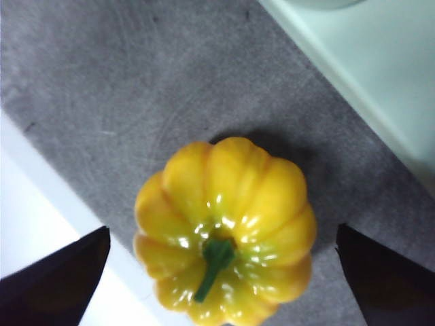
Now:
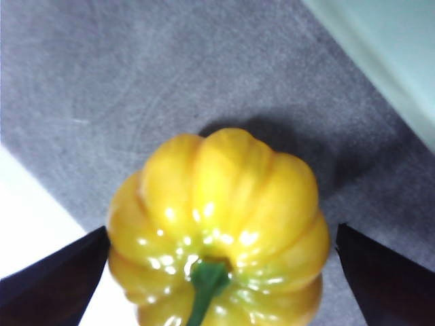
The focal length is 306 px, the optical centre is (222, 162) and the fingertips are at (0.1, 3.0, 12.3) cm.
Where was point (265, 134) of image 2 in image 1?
[265, 143]
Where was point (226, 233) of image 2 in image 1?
[232, 217]
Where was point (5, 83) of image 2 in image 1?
[45, 101]
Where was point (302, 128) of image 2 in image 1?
[295, 138]
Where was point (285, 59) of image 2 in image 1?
[280, 82]
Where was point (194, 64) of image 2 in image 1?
[205, 86]
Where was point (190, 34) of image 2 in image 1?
[203, 62]
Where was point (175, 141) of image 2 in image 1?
[190, 146]
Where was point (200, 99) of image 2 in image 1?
[210, 114]
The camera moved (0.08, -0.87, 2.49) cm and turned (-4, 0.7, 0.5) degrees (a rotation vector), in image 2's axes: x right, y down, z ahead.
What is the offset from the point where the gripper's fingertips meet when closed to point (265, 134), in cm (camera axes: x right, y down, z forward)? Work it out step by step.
Same point in image 1: (265, 143)
Lens distortion: small
Without the rotation = (265, 143) rotated by (4, -0.7, -0.5) degrees = (261, 121)
Shift in y = 121 - 134 = -13 px
Pixels from centre = 121 - 162 = -41 px
Depth = (focal length * move down - pixels from centre * move ahead) / shift = (306 * (-0.87) - (-41) * 2.49) / (-13) = (-266.22 - (-102.09)) / (-13) = -164.13 / (-13) = 12.6 cm
Right of the camera = (x - centre x) * depth / focal length = (265 - 222) * 12.6 / 306 = 1.8 cm
Down from the camera = (y - centre y) * depth / focal length = (134 - 162) * 12.6 / 306 = -1.2 cm
Offset = (right, down, depth) - fingertips = (1.8, -1.2, 12.6) - (0.1, 3.0, 12.3) = (1.7, -4.2, 0.3) cm
Between the fingers? no
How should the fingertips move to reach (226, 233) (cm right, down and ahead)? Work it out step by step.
Same point in image 1: (232, 217)
Lens distortion: small
Without the rotation = (232, 217) rotated by (4, -0.7, -0.5) degrees = (229, 195)
Shift in y = 195 - 233 = -38 px
Pixels from centre = 195 - 162 = 33 px
Depth = (focal length * move down - pixels from centre * move ahead) / shift = (306 * (-0.87) - 33 * 2.49) / (-38) = (-266.22 - 82.17) / (-38) = -348.39 / (-38) = 9.2 cm
Right of the camera = (x - centre x) * depth / focal length = (226 - 222) * 9.2 / 306 = 0.1 cm
Down from the camera = (y - centre y) * depth / focal length = (233 - 162) * 9.2 / 306 = 2.1 cm
Offset = (right, down, depth) - fingertips = (0.1, 2.1, 9.2) - (0.1, 3.0, 12.3) = (0.0, -0.9, -3.1) cm
Between the fingers? no
